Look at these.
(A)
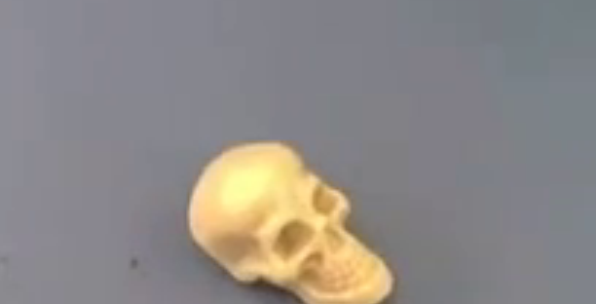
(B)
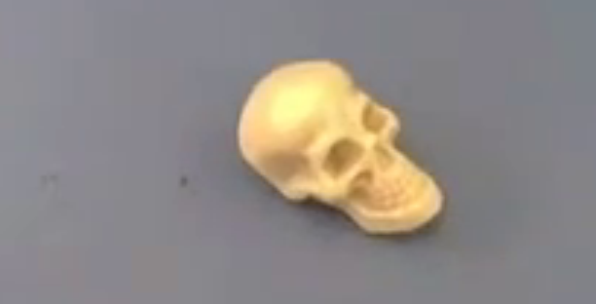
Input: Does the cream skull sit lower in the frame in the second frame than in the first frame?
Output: no
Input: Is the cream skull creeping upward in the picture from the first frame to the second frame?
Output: yes
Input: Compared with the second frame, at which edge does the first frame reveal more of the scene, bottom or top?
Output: top
